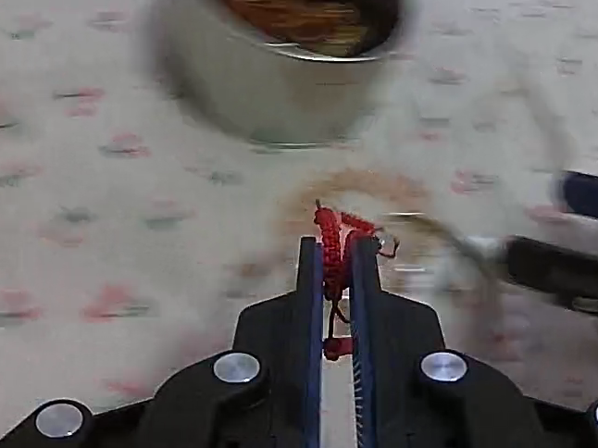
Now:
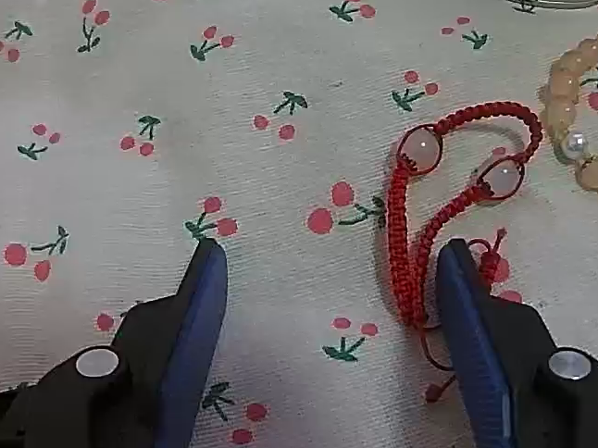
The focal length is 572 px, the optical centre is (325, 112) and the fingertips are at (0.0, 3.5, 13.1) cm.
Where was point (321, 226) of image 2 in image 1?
[97, 319]
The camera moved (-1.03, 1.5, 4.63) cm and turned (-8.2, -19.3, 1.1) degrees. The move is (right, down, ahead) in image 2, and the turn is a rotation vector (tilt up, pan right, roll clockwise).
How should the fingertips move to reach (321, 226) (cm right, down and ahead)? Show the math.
In image 1: (97, 319)
Lens distortion: too large to triangulate
Estimated depth: about 13.1 cm
Right of the camera = (x - centre x) * depth / focal length = (321 - 325) * 13.1 / 572 = -0.1 cm
Down from the camera = (y - centre y) * depth / focal length = (226 - 112) * 13.1 / 572 = 2.6 cm
Offset = (right, down, depth) - fingertips = (-0.1, 2.6, 13.1) - (0.0, 3.5, 13.1) = (-0.1, -0.9, 0.0) cm
Would the fingertips close on that exact spot? yes
